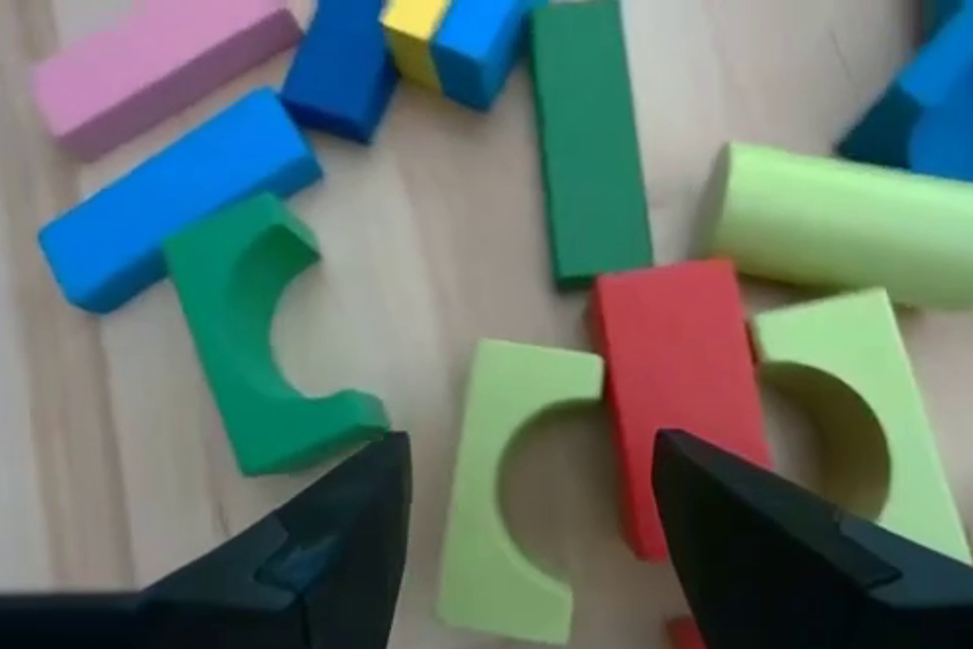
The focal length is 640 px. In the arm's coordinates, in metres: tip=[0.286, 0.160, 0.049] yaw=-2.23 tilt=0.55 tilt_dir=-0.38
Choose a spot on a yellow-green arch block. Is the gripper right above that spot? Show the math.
Yellow-green arch block: at (502, 598)
Spot straight below the gripper: (552, 463)
Error right in the image ≈ -0.009 m
Error up in the image ≈ -0.027 m
Image right, in the arm's axes = (cos(yaw), sin(yaw)) = (cos(-2.23), sin(-2.23)) = (-0.612, -0.790)
Image up, in the arm's axes = (-sin(yaw), cos(yaw)) = (0.790, -0.612)
Move = error right × image right + error up × image up = -0.009 × (-0.612, -0.790) + (-0.027) × (0.790, -0.612) = (-0.016, 0.024) m
Target = tip + move = (0.286, 0.160) + (-0.016, 0.024) = (0.270, 0.184) m
Distance to move = √((-0.016)² + 0.024²) = 0.029 m
Lined up (within 0.02 m)? 0.029 ≥ 0.02, so no
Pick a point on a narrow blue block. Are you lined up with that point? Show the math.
Narrow blue block: at (244, 154)
Spot straight below the gripper: (552, 463)
Error right in the image ≈ -0.079 m
Error up in the image ≈ 0.081 m
Image right, in the arm's axes = (cos(yaw), sin(yaw)) = (cos(-2.23), sin(-2.23)) = (-0.612, -0.790)
Image up, in the arm's axes = (-sin(yaw), cos(yaw)) = (0.790, -0.612)
Move = error right × image right + error up × image up = -0.079 × (-0.612, -0.790) + 0.081 × (0.790, -0.612) = (0.112, 0.013) m
Target = tip + move = (0.286, 0.160) + (0.112, 0.013) = (0.398, 0.173) m
Distance to move = √(0.112² + 0.013²) = 0.113 m
Lined up (within 0.02 m)? 0.113 ≥ 0.02, so no
